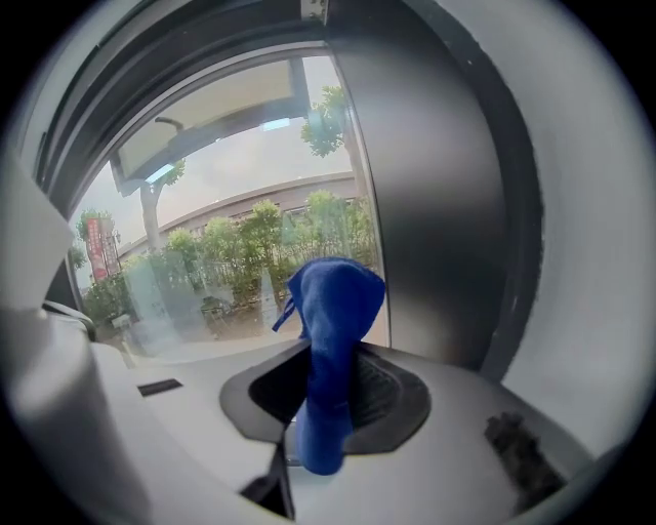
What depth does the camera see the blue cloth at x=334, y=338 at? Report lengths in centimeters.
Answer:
Somewhere near 8.2 cm.
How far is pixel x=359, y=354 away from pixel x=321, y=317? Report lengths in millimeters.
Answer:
I get 30 mm.
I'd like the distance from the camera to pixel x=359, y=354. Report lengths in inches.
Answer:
I'd say 3.1 in.
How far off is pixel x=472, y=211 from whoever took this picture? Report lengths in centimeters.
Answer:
6.7 cm.
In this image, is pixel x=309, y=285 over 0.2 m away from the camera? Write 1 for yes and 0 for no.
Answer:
0
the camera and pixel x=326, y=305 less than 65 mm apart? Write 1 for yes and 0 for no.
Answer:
0
